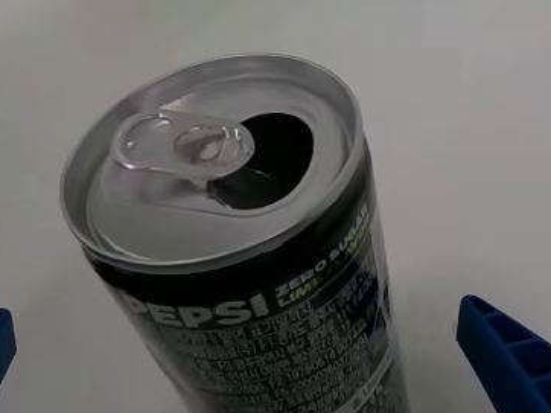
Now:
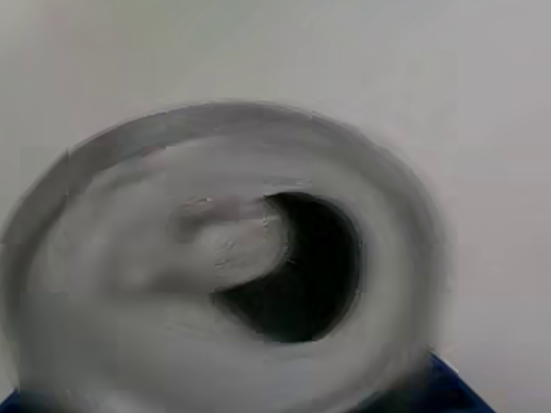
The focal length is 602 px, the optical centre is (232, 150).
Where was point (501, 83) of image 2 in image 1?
[479, 42]
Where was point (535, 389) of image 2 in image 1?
[480, 295]
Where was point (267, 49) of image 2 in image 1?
[270, 18]
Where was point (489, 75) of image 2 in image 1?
[469, 35]
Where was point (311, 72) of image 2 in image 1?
[309, 37]
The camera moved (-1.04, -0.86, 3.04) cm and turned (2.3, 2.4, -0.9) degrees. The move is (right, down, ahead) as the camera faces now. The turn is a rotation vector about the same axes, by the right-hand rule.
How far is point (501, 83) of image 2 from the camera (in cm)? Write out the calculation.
Match in image 1: (479, 42)
Lens distortion: small
Without the rotation = (479, 42) rotated by (-2.3, -2.4, 0.9) degrees = (450, 72)
Shift in x = 450 − 501 = -51 px
Pixels from centre = 450 − 232 = 218 px
Depth = (focal length × move right − pixels from centre × move ahead) / shift = (602 × (-1.04) − 218 × 3.04) / (-51) = (-626.08 − 662.72) / (-51) = -1288.8 / (-51) = 25.3 cm
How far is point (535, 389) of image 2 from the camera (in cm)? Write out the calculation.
Match in image 1: (480, 295)
Lens distortion: small
Without the rotation = (480, 295) rotated by (-2.3, -2.4, 0.9) degrees = (451, 322)
Shift in x = 451 − 535 = -84 px
Pixels from centre = 451 − 232 = 219 px
Depth = (focal length × move right − pixels from centre × move ahead) / shift = (602 × (-1.04) − 219 × 3.04) / (-84) = (-626.08 − 665.76) / (-84) = -1291.84 / (-84) = 15.4 cm
